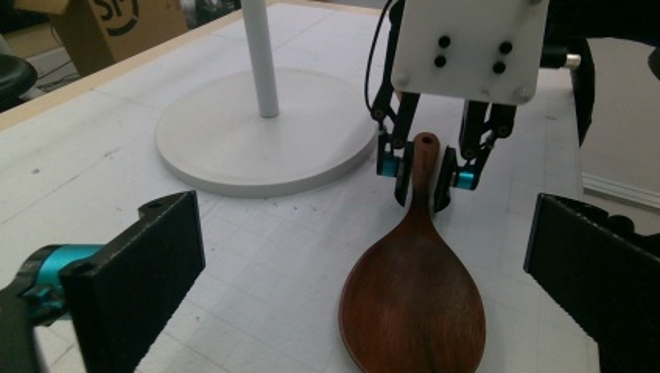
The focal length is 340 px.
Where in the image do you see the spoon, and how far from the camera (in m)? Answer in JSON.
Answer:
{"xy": [413, 303], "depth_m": 0.175}

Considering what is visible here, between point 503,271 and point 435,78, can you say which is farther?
point 503,271

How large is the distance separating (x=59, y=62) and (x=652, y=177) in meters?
2.940

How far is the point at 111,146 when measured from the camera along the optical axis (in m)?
0.304

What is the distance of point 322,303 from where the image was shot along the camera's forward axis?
188 mm

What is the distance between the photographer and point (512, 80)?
0.161 metres

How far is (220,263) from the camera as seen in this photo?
209mm

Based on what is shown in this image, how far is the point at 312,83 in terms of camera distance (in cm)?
37.4

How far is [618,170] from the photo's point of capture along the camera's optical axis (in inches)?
44.98

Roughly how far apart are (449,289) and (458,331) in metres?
0.023

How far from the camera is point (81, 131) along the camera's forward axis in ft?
1.066

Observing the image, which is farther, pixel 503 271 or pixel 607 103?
pixel 607 103

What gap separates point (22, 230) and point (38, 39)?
2737mm

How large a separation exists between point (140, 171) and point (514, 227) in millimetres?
289

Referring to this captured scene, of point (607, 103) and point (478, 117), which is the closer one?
point (478, 117)

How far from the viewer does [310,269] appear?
20.5 cm

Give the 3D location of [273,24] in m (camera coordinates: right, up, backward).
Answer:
(-0.092, 0.269, -0.559)

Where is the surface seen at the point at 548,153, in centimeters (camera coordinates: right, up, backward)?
(19.4, 2.9, -29.5)
